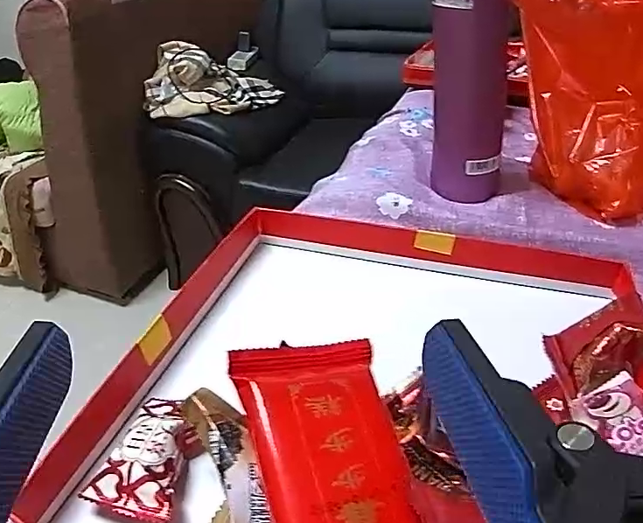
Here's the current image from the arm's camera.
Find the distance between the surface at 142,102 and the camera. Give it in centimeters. 134.2 cm
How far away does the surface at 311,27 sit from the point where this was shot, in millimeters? 1589 mm
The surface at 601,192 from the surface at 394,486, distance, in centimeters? 32.6 cm
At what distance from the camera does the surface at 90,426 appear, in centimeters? 22.3 cm
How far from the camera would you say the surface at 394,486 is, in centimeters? 18.3 cm
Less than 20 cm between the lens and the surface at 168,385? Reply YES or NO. NO
